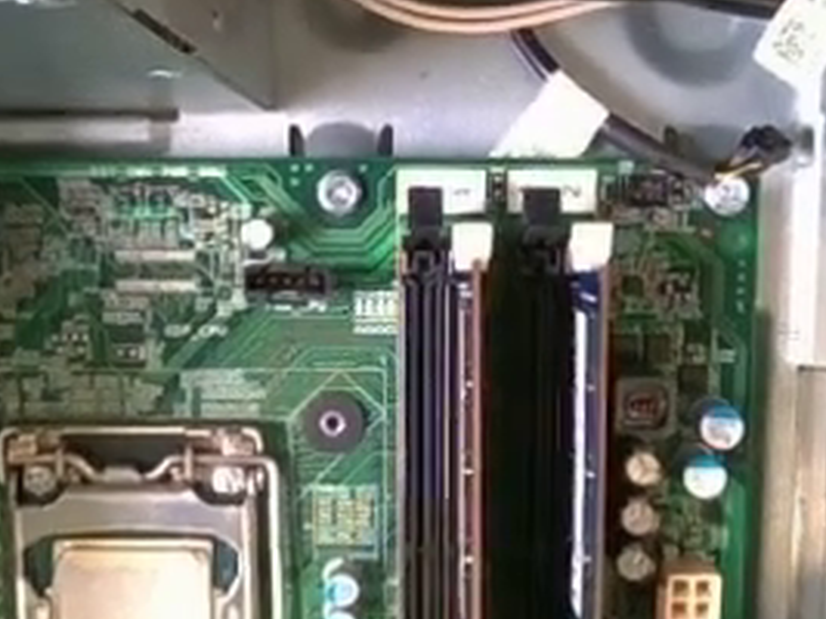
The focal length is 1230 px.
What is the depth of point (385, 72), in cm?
23.4
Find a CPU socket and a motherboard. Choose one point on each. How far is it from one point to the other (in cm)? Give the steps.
CPU socket: pixel (146, 527), depth: about 23.0 cm
Motherboard: pixel (85, 502), depth: about 22.9 cm
Offset in the image plane: about 1.2 cm
Depth offset = 23.0 - 22.9 = 0.1 cm
Total distance = sqrt(offset in the image plane^2 + depth offset^2) = sqrt(1.2^2 + 0.1^2) = 1.2 cm
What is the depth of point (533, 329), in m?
0.217
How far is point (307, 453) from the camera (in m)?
0.234
